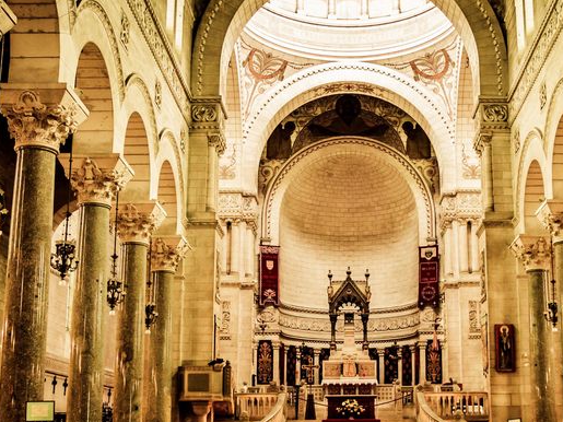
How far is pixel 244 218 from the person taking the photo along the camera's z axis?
36273mm

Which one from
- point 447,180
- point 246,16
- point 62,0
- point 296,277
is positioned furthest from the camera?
point 296,277

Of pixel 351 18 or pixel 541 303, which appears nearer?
pixel 541 303

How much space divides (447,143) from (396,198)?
10.3 metres

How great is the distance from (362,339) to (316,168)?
28.4 ft

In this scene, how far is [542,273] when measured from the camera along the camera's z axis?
20.0 metres

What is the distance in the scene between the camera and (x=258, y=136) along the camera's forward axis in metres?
34.4

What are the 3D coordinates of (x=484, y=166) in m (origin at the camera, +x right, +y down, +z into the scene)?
(5.31, -1.17, 22.32)

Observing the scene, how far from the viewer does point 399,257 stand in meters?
43.3

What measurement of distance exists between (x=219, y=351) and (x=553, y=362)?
16.8 m

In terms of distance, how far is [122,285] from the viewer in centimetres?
1826

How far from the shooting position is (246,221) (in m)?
36.4

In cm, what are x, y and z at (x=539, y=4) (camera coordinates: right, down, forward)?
(588, -470, 1952)

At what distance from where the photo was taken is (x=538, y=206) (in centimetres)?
2039

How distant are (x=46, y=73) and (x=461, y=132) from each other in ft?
75.2

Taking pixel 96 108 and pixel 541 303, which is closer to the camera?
pixel 96 108

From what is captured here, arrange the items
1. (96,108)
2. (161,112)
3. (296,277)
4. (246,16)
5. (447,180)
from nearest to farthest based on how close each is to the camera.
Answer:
(96,108), (161,112), (246,16), (447,180), (296,277)

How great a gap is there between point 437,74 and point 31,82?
2353cm

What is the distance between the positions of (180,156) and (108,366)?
9482 millimetres

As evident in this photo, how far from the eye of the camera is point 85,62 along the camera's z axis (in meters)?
15.6

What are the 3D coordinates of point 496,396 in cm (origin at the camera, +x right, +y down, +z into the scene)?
(528, 455, 2069)

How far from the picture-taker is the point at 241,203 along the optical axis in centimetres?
3581
